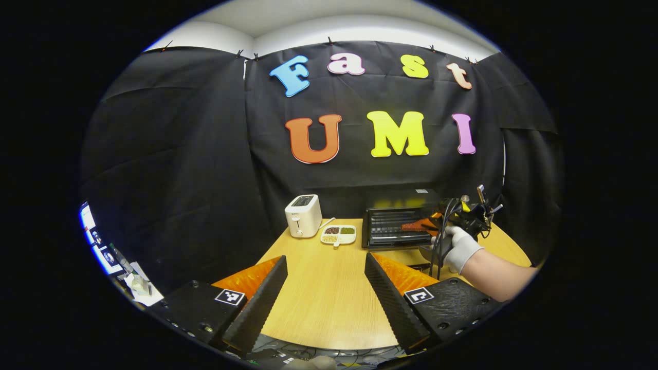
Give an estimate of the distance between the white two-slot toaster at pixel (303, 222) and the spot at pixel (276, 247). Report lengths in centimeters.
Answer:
17.6 centimeters
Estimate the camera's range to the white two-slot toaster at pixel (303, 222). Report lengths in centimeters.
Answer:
69.0 centimeters
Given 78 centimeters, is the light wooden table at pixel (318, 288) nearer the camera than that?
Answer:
yes
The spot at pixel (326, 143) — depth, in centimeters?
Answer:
87.8 centimeters
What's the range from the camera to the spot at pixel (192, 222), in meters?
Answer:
0.575 meters
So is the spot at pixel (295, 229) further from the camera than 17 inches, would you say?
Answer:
yes
